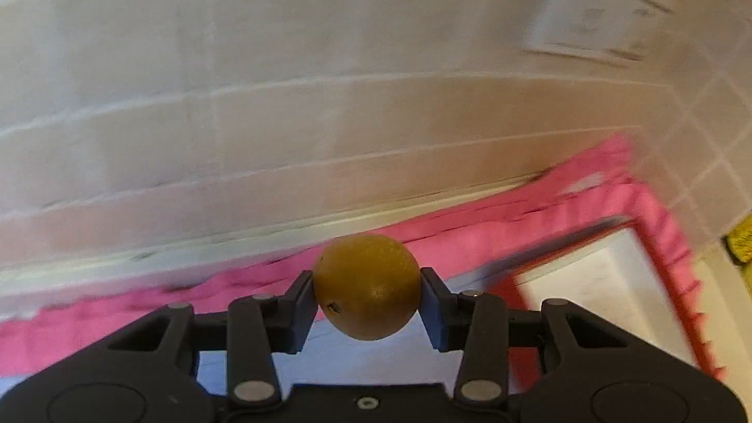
**Question:** narrower than 2 centimeters, the brown round fruit? (yes/no)
**Answer:** No

**Question:** Give the depth of the brown round fruit relative to the camera. Give it in cm. No need to be exact.
**Answer:** 13

